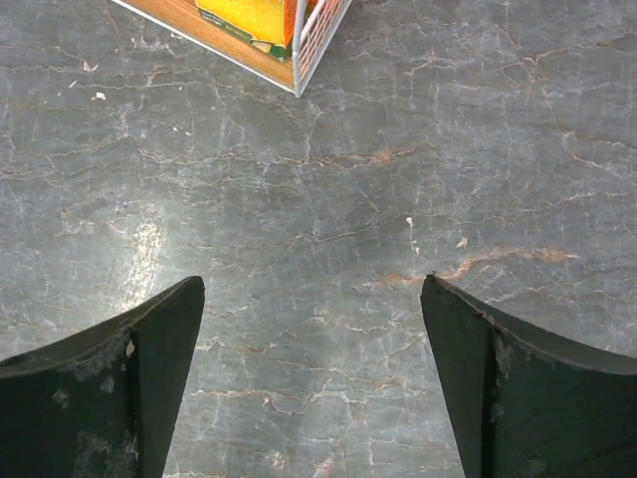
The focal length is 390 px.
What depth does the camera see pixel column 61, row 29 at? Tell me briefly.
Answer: Close to 30.4 cm.
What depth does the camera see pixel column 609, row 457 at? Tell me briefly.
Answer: Close to 6.0 cm.
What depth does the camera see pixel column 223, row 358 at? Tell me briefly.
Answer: Close to 31.3 cm.
